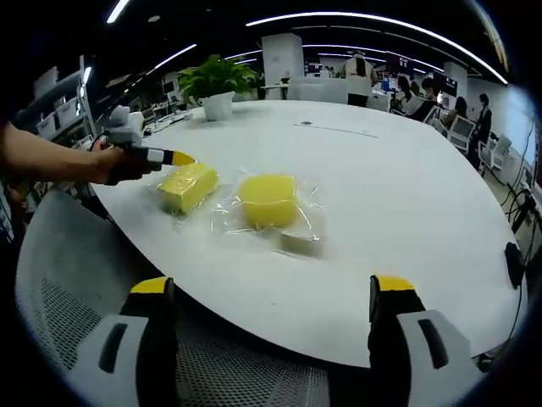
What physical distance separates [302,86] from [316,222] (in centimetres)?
120.2

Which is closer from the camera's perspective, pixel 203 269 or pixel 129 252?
pixel 203 269

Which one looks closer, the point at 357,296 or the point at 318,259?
the point at 357,296

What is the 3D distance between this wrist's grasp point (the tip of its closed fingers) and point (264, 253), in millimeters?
74

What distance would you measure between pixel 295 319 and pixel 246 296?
0.053 m

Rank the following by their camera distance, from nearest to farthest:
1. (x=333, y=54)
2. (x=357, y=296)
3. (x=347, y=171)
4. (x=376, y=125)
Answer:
(x=357, y=296) < (x=347, y=171) < (x=376, y=125) < (x=333, y=54)

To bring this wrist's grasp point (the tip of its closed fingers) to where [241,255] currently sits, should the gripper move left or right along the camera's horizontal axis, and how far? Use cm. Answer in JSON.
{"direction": "left", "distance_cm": 4.6}

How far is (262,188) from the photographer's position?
22.7cm

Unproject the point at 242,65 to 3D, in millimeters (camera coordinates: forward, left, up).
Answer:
(650, 137, 636)

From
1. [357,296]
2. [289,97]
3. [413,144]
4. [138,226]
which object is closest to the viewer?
[357,296]

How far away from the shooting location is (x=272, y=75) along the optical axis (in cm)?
427.6

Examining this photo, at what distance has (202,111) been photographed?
1107 mm

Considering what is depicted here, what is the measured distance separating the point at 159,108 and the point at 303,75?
4644 mm

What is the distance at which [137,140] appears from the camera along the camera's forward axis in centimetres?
23.8

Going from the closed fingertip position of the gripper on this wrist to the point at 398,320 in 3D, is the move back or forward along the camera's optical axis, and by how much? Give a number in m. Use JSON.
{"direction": "back", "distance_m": 0.077}

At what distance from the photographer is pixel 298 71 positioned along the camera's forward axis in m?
4.137

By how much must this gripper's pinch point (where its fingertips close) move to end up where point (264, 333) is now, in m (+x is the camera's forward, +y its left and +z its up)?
(0.001, 0.018, -0.063)

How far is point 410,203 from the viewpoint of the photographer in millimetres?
232

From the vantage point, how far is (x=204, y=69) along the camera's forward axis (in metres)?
0.568

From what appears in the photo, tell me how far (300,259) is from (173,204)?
0.681 feet

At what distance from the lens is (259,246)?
0.207 metres

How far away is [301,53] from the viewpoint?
390.9cm

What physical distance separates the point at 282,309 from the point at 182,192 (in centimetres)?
20.6

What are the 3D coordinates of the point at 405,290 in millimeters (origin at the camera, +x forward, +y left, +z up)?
(68, -73, -49)

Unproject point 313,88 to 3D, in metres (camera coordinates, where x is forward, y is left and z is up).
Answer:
(1.031, -0.288, 0.780)

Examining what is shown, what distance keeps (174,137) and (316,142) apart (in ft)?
1.925
